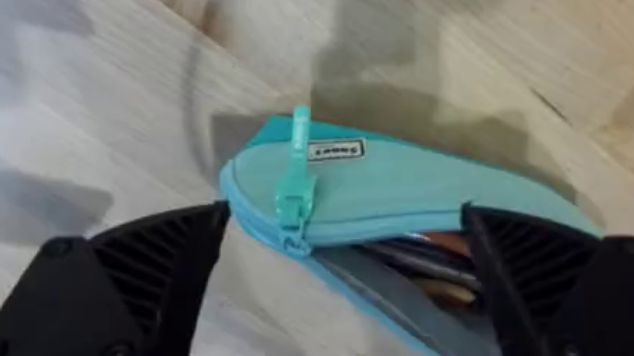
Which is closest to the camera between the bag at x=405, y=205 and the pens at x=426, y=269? The bag
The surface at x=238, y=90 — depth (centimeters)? Approximately 30.6 centimeters
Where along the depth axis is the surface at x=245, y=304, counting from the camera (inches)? Approximately 14.0 inches
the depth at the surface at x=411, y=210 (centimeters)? Approximately 23.3 centimeters
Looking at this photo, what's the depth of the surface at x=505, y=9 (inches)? Approximately 11.3 inches
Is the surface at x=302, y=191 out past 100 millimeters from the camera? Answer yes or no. Yes
